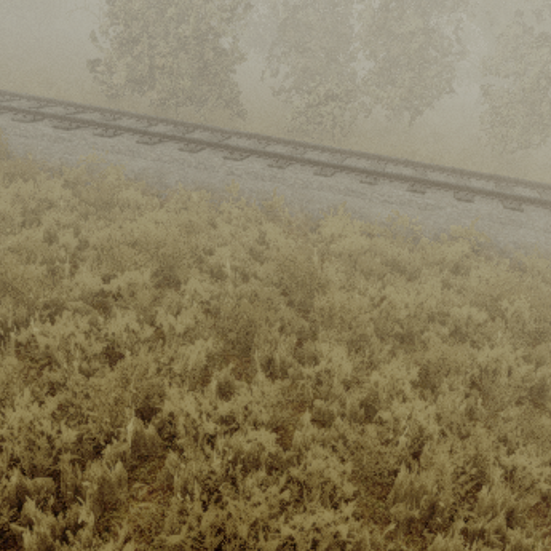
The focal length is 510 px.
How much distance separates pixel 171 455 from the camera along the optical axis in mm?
4262

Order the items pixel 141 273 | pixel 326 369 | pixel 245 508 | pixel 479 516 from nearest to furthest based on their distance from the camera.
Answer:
pixel 245 508
pixel 479 516
pixel 326 369
pixel 141 273

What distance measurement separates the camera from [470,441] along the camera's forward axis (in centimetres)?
436

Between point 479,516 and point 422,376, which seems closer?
point 479,516

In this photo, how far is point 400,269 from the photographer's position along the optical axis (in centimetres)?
811

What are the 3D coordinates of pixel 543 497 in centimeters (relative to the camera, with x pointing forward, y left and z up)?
(428, -239, -197)

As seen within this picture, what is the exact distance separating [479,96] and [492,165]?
43.1 feet

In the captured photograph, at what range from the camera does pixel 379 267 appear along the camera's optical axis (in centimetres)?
733

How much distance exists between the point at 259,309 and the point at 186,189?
4.95 metres

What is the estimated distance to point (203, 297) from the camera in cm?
652

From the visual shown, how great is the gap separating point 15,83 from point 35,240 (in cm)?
1411

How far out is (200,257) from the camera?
800cm

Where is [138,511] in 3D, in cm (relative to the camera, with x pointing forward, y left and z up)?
(409, 101, -179)

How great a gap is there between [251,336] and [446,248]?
3.86 meters

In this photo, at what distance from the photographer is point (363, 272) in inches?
293

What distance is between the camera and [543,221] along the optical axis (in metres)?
9.31

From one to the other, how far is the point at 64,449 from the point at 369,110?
14800 millimetres

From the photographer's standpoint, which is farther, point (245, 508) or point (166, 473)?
point (166, 473)

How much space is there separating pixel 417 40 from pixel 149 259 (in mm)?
11918

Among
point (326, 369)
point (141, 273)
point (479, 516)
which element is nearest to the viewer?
point (479, 516)

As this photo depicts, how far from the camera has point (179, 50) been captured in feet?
52.0

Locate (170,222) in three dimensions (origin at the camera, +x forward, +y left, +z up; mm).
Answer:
(9005, 1728, 908)

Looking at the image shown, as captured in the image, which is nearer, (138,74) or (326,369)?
(326,369)
